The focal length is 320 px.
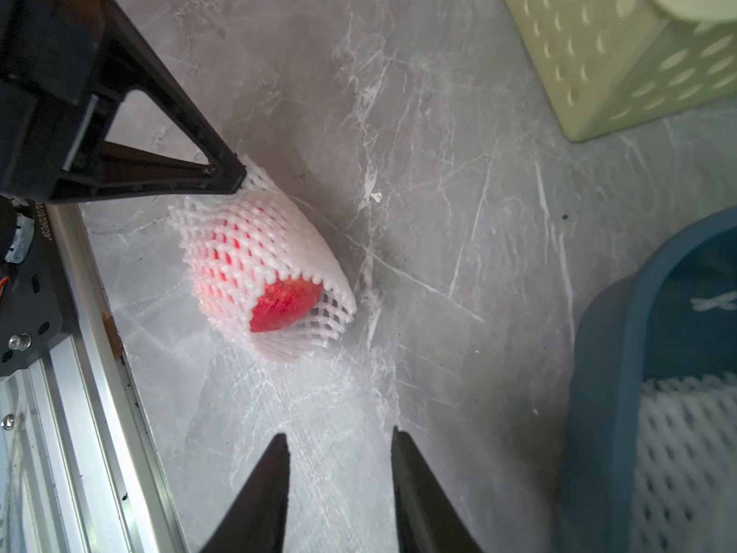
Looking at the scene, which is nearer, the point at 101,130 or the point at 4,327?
the point at 101,130

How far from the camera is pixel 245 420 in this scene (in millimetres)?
185

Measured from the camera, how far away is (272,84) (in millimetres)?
228

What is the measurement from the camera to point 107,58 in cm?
9.5

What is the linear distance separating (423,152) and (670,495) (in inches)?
6.97

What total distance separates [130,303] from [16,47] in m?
0.181

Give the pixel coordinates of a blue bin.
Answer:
(603, 384)

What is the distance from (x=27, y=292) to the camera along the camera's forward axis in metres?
0.216

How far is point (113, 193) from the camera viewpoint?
12.1cm

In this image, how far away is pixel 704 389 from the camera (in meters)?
0.122

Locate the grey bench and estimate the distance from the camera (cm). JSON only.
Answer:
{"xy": [462, 141], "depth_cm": 19.9}

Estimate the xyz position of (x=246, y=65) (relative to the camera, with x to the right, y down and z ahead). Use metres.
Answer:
(-0.096, -0.153, 0.235)

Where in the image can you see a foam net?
[262, 239]

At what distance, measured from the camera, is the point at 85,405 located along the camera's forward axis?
0.669 ft

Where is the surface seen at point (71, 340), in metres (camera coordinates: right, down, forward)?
(-0.219, 0.044, 0.215)

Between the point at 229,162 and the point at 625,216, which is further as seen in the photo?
the point at 625,216

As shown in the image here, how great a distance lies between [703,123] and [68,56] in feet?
0.903

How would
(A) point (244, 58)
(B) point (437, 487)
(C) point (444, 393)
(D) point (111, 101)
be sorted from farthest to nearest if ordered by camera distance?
(A) point (244, 58), (C) point (444, 393), (D) point (111, 101), (B) point (437, 487)

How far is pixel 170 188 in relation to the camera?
0.459 feet

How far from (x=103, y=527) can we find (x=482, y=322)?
0.258m
